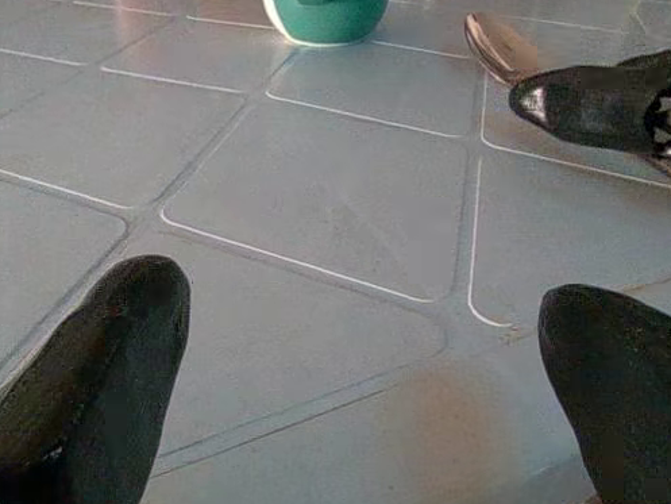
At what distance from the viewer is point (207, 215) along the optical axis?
0.638 ft

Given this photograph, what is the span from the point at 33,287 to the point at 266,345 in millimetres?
76

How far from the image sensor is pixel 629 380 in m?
0.077

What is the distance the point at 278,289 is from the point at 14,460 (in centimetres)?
11.1

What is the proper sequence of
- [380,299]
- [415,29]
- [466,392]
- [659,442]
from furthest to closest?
[415,29] > [380,299] > [466,392] > [659,442]

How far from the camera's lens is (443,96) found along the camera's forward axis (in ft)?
0.927

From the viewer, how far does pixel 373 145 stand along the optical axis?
9.43 inches

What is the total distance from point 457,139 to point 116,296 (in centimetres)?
19.4

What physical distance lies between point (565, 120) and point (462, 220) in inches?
2.64

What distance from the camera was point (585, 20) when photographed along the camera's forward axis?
0.404 metres

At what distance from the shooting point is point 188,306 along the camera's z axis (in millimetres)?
101

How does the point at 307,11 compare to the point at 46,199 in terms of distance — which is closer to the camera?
the point at 46,199

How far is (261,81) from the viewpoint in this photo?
29.4cm

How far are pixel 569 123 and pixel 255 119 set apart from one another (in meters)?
0.135

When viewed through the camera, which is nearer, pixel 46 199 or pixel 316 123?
pixel 46 199

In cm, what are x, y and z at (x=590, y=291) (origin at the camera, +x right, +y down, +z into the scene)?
(4.4, 0.7, 9.4)

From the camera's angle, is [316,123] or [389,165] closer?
[389,165]

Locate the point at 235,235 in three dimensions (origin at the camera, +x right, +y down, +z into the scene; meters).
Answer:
(-0.034, -0.005, 0.186)

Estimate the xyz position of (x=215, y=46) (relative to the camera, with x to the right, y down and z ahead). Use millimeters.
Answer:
(-74, -125, 337)

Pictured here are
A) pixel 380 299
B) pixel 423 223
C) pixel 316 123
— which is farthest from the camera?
pixel 316 123

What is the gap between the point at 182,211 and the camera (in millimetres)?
196

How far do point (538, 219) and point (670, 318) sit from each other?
12.1 cm

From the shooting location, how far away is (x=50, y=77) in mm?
297
